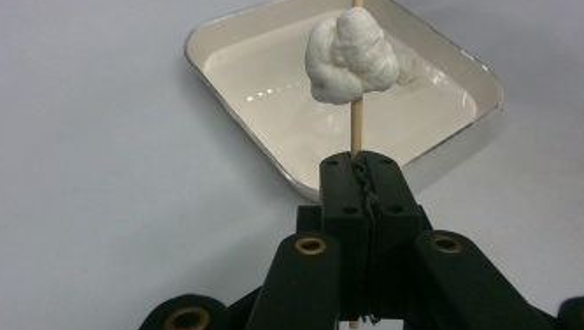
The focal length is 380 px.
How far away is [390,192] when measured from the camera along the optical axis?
0.278 feet

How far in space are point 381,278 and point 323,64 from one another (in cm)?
7.1

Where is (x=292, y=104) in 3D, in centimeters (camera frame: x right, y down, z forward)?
(0.0, -3.5, 22.5)

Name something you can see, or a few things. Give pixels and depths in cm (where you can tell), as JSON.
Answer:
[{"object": "thin wooden skewer", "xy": [355, 127]}, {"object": "lumpy white marshmallow", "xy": [351, 57], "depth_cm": 11.3}]

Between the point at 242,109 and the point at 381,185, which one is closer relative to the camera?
the point at 381,185

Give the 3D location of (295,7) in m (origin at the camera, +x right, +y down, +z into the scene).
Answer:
(0.003, -0.110, 0.269)

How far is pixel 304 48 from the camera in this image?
258 millimetres

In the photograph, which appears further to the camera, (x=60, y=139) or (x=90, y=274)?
(x=60, y=139)

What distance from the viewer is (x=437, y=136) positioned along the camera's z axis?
21.6 centimetres

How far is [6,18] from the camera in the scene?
265 mm

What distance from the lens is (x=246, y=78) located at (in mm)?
237

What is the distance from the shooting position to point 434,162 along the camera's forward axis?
205 mm

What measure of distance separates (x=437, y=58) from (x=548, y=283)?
0.152m

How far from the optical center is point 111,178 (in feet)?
0.630

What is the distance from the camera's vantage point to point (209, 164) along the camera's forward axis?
7.85 inches

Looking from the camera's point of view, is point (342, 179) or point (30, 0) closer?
point (342, 179)

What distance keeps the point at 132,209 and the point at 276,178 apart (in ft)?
0.226

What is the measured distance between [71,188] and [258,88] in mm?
112
